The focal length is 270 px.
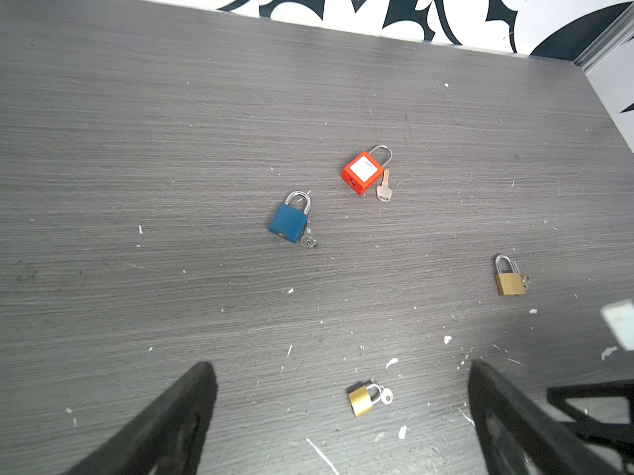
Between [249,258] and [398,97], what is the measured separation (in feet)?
1.17

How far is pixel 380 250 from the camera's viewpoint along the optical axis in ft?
1.11

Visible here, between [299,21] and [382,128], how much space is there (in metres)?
0.28

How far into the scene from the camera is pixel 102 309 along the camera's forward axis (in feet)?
0.93

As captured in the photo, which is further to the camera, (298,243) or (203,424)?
(298,243)

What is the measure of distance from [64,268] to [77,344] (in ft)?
0.24

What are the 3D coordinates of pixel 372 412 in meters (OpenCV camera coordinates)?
(0.059, 0.168, 0.276)

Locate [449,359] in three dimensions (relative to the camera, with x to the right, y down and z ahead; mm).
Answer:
(156, 132, 303)

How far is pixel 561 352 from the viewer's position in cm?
32.0

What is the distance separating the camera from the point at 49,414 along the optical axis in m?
0.25

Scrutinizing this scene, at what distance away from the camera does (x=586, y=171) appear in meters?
0.45

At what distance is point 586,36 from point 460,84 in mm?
397

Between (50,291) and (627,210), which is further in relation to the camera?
(627,210)

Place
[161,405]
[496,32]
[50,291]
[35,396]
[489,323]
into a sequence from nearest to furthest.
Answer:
[161,405], [35,396], [50,291], [489,323], [496,32]

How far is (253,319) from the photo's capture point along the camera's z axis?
0.29 metres

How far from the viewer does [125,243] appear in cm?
30.6

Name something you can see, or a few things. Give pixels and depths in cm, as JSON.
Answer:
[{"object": "red padlock", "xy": [361, 172], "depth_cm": 35.3}, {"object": "blue padlock", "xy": [289, 222], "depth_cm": 32.3}]

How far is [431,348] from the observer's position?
304 millimetres
